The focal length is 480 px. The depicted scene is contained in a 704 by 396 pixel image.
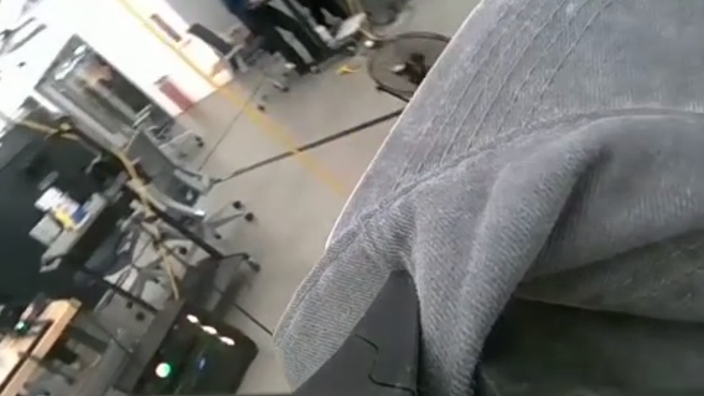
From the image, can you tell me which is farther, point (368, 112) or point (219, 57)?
point (219, 57)

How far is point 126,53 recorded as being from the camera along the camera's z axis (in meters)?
5.701

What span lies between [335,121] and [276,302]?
5.676 ft

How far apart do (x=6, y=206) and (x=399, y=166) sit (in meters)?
2.752

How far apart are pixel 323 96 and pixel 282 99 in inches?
33.91

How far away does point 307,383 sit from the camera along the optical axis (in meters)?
0.060

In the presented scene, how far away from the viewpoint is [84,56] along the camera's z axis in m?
5.306

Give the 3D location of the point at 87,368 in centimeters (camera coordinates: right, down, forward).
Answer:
(-124.8, 80.7, 225.8)

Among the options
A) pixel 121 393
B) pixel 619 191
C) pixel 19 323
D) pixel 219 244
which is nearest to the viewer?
pixel 619 191

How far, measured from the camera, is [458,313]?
8.0 centimetres

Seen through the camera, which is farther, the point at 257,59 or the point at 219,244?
the point at 257,59

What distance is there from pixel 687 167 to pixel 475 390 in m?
0.068

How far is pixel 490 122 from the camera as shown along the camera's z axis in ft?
0.364

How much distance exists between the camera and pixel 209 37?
5357mm

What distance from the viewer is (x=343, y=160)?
131.38 inches

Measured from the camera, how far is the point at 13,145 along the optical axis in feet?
7.564

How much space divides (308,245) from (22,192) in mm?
1465

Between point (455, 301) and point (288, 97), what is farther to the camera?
point (288, 97)

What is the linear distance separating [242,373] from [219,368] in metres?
0.120

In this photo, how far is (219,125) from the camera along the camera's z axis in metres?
5.961

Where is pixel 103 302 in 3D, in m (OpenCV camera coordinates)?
(-1.372, 0.580, 2.654)

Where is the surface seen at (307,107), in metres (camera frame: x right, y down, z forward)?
(-0.423, -0.857, 4.563)

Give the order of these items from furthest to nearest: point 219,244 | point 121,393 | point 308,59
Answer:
point 308,59, point 219,244, point 121,393
